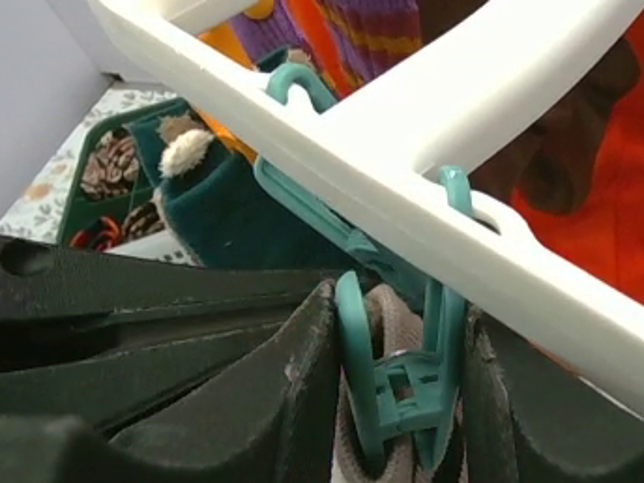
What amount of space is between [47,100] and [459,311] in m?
1.018

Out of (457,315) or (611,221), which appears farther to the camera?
(611,221)

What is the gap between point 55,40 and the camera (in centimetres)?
103.9

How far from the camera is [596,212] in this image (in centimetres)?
57.2

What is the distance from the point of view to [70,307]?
14.4 cm

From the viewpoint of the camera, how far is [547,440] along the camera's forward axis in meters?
0.072

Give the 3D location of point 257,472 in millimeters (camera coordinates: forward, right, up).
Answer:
(65, -5, -20)

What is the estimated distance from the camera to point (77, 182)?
79.9 centimetres

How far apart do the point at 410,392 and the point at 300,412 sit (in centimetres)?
5.9

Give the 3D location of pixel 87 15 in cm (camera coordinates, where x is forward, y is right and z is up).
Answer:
(101.5, -31.4, 30.5)

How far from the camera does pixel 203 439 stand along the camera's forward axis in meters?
0.076

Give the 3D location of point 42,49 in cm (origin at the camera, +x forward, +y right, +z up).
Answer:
(102.4, -37.4, 26.0)

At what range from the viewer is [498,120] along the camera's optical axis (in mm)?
139

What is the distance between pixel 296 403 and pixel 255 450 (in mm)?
19

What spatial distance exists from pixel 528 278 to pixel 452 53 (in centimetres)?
5.7

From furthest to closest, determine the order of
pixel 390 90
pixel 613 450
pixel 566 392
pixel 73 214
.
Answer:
pixel 73 214
pixel 390 90
pixel 566 392
pixel 613 450

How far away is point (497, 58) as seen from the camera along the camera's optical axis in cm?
14.3

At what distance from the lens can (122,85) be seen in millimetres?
1079

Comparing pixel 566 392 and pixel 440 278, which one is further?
pixel 440 278

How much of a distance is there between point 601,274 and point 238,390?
534 millimetres

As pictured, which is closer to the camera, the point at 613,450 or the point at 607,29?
the point at 613,450

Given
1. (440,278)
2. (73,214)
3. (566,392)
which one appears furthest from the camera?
(73,214)

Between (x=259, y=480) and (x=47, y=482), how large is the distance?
0.102 ft
